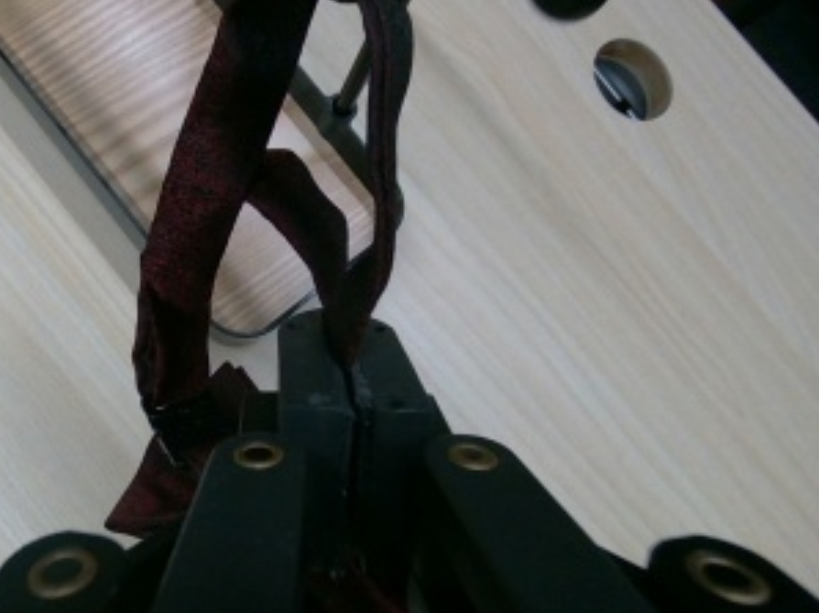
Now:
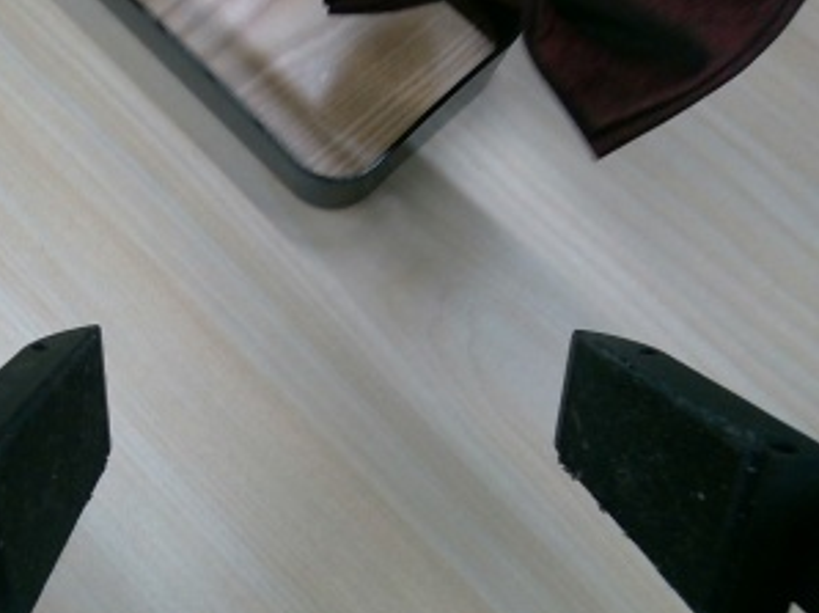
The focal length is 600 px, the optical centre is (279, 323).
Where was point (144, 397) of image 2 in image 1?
[45, 504]
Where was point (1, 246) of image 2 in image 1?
out of view
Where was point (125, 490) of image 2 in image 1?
hidden
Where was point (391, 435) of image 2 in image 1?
hidden
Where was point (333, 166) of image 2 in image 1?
[238, 309]
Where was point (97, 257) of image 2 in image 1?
[12, 367]
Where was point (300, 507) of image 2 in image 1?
hidden
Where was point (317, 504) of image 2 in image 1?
hidden
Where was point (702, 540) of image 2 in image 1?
on the gripper
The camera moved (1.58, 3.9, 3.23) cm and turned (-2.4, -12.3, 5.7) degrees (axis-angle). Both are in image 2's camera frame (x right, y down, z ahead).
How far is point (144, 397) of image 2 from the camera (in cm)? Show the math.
Same point in image 1: (45, 504)
Lens distortion: small
Corrected for the turn = (45, 504) rotated by (2.4, 12.3, -5.7) degrees = (202, 483)
Parallax in y = 483 − 397 = 86 px
Pixels from centre = 483 − 323 = 160 px
Depth = (focal length × move down − pixels from centre × move ahead) ÷ parallax = (600 × 3.9 − 160 × 3.23) ÷ 86 = (2340 − 516.8) ÷ 86 = 1823.2 ÷ 86 = 21.2 cm
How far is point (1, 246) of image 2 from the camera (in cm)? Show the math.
Same point in image 1: out of view, so can't triangulate
Depth ≈ 22.1 cm
